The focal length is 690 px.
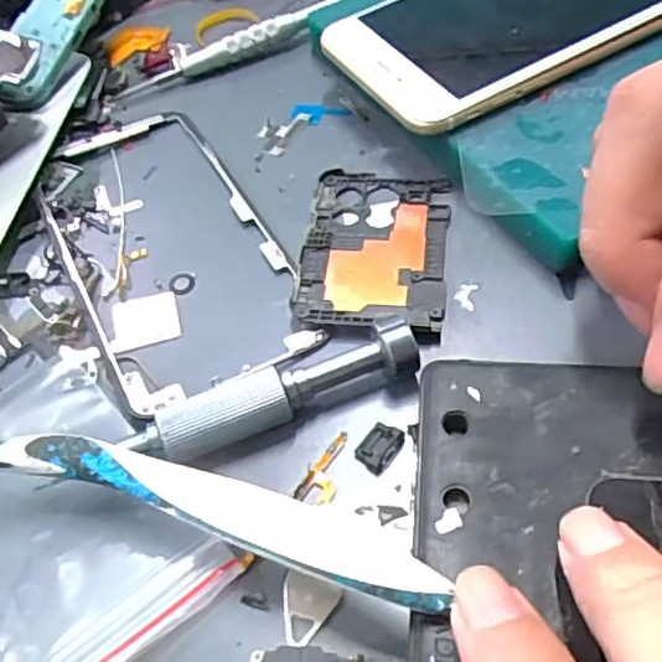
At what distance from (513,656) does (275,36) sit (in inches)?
10.79

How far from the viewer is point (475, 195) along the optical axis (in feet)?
0.725

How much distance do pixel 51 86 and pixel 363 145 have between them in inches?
5.23

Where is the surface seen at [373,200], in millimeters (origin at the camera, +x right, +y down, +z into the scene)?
(15, -46, 246)

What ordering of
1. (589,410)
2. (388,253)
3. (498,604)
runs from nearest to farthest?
(498,604), (589,410), (388,253)

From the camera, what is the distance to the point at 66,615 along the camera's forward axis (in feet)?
0.556

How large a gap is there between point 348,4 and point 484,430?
0.707 feet

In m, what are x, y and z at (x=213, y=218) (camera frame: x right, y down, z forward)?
(-0.042, -0.040, 0.249)

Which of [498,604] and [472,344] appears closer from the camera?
[498,604]

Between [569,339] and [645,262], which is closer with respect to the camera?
[645,262]

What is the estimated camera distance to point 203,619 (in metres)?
0.166

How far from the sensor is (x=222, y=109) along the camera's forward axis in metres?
0.288

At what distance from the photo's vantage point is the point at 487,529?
157 mm

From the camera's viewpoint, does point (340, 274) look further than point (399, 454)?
Yes

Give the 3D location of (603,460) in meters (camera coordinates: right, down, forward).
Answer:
(0.064, 0.031, 0.164)

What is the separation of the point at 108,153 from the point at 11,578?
16.7 centimetres

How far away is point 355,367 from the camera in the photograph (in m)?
0.193

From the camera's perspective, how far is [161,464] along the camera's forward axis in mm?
173

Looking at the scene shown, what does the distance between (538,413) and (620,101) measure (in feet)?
0.247

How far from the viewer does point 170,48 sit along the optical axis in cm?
31.2

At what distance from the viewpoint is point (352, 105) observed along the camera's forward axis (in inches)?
11.05

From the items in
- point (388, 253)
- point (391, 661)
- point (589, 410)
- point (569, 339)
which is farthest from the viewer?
point (388, 253)
